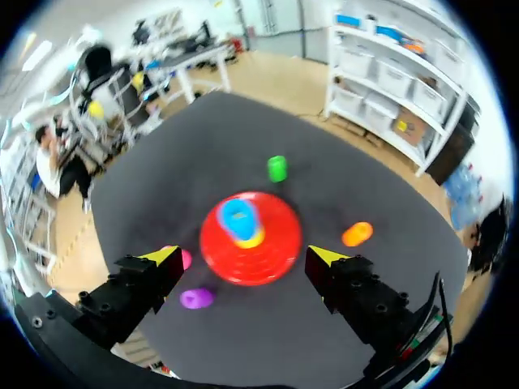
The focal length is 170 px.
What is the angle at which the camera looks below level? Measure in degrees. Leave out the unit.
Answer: 61
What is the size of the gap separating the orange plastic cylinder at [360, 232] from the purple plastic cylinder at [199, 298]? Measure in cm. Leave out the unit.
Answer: 24.5
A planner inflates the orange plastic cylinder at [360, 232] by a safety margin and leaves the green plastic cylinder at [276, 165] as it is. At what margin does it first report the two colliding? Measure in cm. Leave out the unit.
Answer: 16.0
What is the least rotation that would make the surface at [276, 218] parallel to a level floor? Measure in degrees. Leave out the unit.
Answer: 3
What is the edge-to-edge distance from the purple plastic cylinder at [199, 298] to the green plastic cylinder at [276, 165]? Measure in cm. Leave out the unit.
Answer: 24.3
